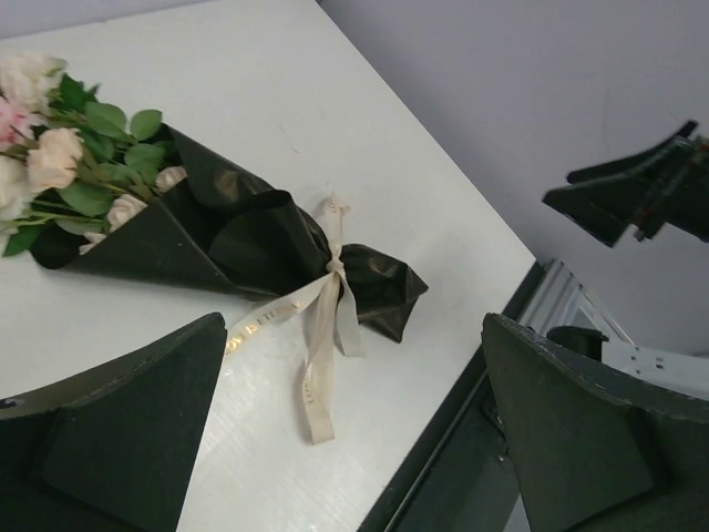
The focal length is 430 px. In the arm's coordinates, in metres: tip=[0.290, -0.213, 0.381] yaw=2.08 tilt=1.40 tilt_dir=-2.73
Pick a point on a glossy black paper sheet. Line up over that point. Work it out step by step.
Glossy black paper sheet: at (227, 233)
Going straight down, the gripper lands at: (177, 438)
Gap right in the image ~ 0.001 m
Gap up in the image ~ 0.200 m
Image right, in the arm's axes = (cos(yaw), sin(yaw)) = (cos(2.08), sin(2.08)) = (-0.487, 0.873)
Image up, in the arm's axes = (-sin(yaw), cos(yaw)) = (-0.873, -0.487)
Move = gap right * image right + gap up * image up = 0.001 * (-0.487, 0.873) + 0.200 * (-0.873, -0.487) = (-0.175, -0.097) m
New position = tip + move = (0.290, -0.213) + (-0.175, -0.097) = (0.115, -0.310) m
Distance to move = sqrt((-0.175)**2 + (-0.097)**2) = 0.200 m
Already lined up (within 0.02 m)? 0.200 >= 0.02, so no
